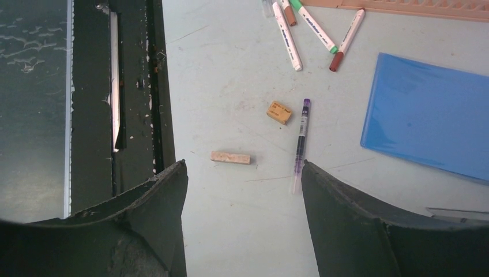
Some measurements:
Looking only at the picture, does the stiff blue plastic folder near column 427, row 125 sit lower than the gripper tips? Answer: No.
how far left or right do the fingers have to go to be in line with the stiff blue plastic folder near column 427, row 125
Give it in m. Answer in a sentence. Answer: Lining my fingers up with the stiff blue plastic folder near column 427, row 125 takes a sideways move of 0.269 metres right.
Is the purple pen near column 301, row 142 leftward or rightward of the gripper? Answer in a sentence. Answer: To bring the tool in line with the purple pen near column 301, row 142, nudge it right.
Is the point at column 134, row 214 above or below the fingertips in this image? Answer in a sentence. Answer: The point at column 134, row 214 appears below the fingertips in the image.
